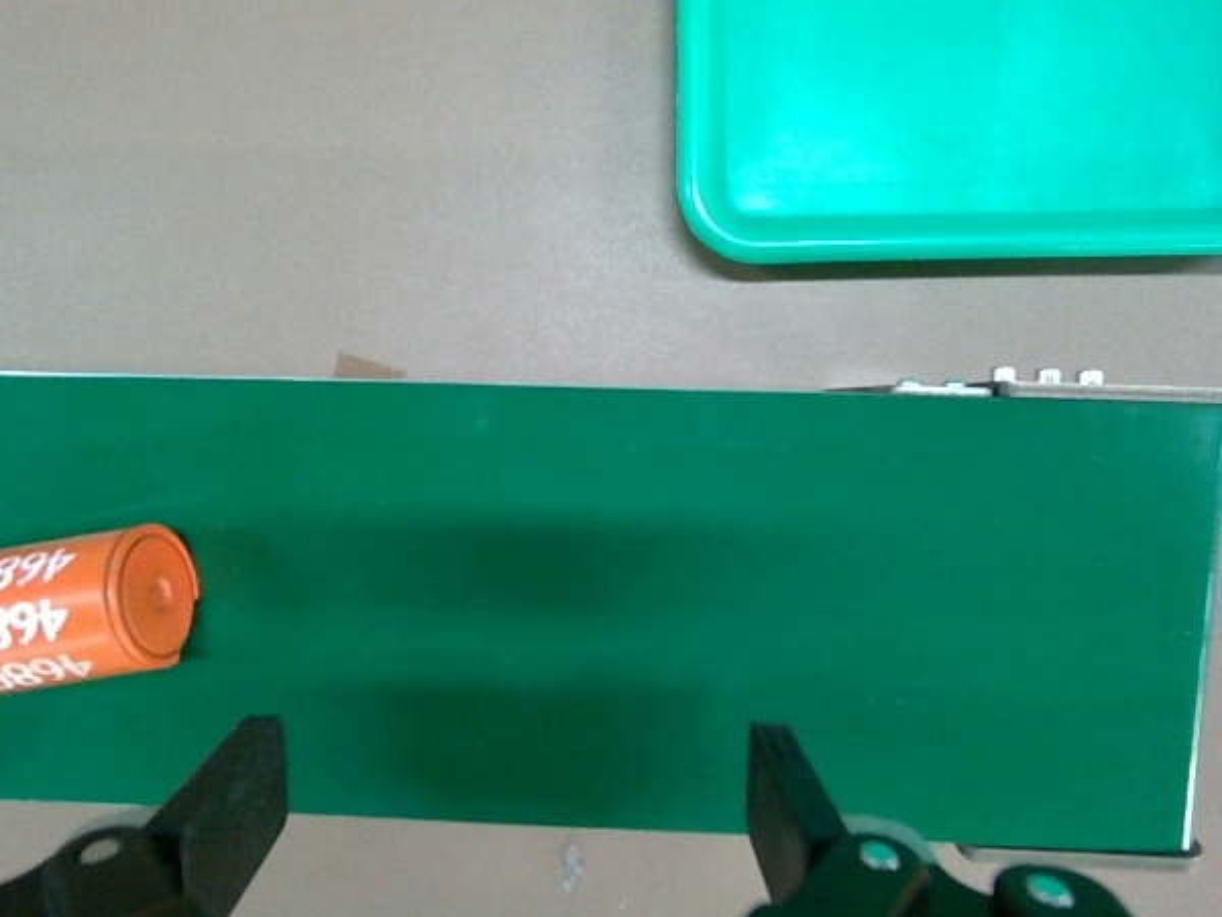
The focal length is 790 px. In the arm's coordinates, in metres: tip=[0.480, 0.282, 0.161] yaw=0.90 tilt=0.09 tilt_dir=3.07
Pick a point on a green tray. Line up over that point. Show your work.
Green tray: at (510, 604)
Spot straight below the gripper: (554, 623)
Gap right in the image ~ -0.015 m
Gap up in the image ~ 0.006 m
Image right, in the arm's axes = (cos(yaw), sin(yaw)) = (cos(0.90), sin(0.90)) = (0.622, 0.783)
Image up, in the arm's axes = (-sin(yaw), cos(yaw)) = (-0.783, 0.622)
Move = gap right * image right + gap up * image up = -0.015 * (0.622, 0.783) + 0.006 * (-0.783, 0.622) = (-0.014, -0.008) m
Target = tip + move = (0.480, 0.282) + (-0.014, -0.008) = (0.466, 0.274) m
Distance to move = sqrt((-0.014)**2 + (-0.008)**2) = 0.016 m
Already lined up (within 0.02 m)? 0.016 < 0.02, so yes
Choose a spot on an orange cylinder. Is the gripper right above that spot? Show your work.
Orange cylinder: at (92, 606)
Spot straight below the gripper: (554, 623)
Gap right in the image ~ -0.127 m
Gap up in the image ~ 0.015 m
Image right, in the arm's axes = (cos(yaw), sin(yaw)) = (cos(0.90), sin(0.90)) = (0.622, 0.783)
Image up, in the arm's axes = (-sin(yaw), cos(yaw)) = (-0.783, 0.622)
Move = gap right * image right + gap up * image up = -0.127 * (0.622, 0.783) + 0.015 * (-0.783, 0.622) = (-0.091, -0.090) m
Target = tip + move = (0.480, 0.282) + (-0.091, -0.090) = (0.389, 0.192) m
Distance to move = sqrt((-0.091)**2 + (-0.090)**2) = 0.128 m
Lined up (within 0.02 m)? 0.128 >= 0.02, so no
